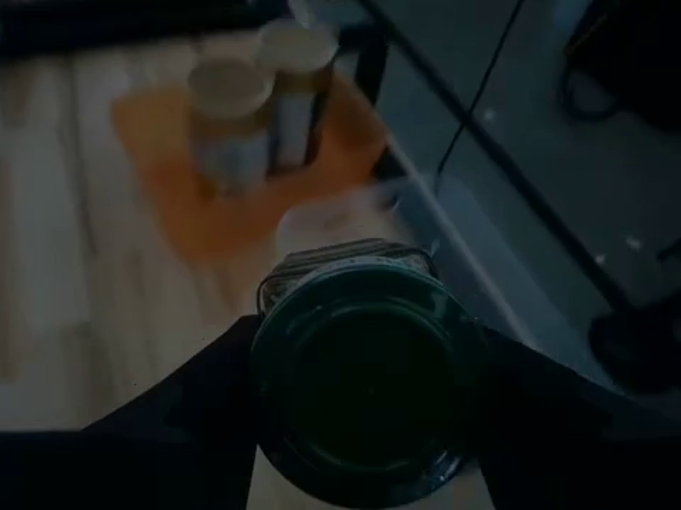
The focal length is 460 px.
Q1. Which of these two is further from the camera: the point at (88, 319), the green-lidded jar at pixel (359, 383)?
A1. point at (88, 319)

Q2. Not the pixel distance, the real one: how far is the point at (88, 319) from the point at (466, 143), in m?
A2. 1.625

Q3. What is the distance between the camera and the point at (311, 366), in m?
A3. 0.079

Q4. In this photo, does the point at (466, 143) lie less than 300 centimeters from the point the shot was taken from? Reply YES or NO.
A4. YES.

